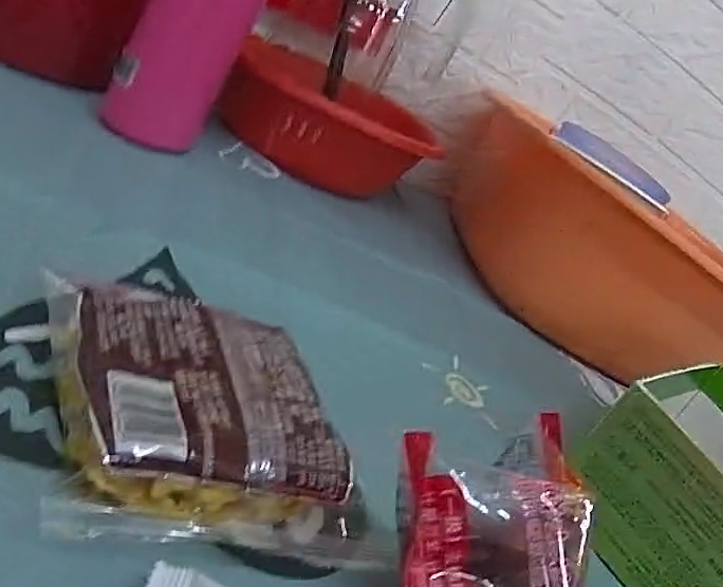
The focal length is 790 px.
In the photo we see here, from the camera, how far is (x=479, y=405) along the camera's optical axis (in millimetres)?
389

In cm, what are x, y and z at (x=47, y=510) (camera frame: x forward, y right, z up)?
(17.8, -7.7, -5.2)

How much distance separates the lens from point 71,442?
0.655 ft

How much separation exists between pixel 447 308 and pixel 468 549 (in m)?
0.274

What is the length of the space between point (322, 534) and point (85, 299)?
0.341ft

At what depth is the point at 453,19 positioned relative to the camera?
65.4 centimetres

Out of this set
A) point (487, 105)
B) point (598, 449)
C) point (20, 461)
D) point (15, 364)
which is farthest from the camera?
point (487, 105)

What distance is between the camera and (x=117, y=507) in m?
0.190

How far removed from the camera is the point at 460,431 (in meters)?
0.354

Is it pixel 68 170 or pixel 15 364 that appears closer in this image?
pixel 15 364

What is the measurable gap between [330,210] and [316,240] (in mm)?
65

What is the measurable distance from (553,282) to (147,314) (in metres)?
0.339

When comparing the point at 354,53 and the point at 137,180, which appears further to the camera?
the point at 354,53

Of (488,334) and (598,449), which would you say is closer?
(598,449)

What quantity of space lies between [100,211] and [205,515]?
19.8cm

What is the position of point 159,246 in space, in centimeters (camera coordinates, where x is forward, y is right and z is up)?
(35.1, -9.0, 2.3)

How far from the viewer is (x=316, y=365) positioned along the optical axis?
0.331m

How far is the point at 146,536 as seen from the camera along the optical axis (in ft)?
0.623

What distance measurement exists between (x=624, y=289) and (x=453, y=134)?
0.257m

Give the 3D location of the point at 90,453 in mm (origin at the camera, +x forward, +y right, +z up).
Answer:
(189, -69, -39)

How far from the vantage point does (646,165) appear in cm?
74.3

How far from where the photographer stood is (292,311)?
1.190 feet

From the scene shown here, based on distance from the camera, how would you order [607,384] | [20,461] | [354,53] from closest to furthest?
[20,461]
[607,384]
[354,53]
